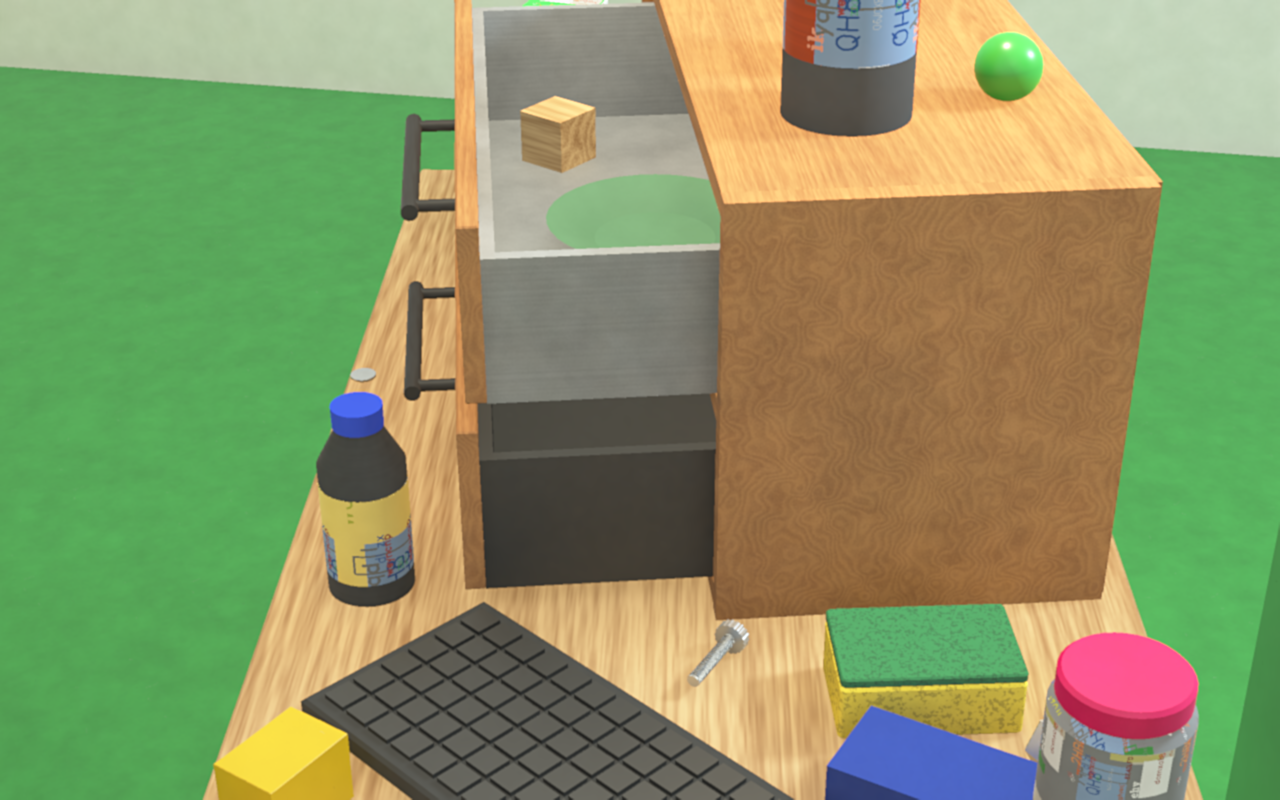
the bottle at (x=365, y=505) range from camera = 1067 mm
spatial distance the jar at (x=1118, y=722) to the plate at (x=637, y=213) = 552 mm
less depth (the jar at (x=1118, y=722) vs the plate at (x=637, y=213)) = the jar
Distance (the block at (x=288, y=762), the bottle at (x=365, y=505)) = 191 mm
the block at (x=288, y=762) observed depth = 917 mm
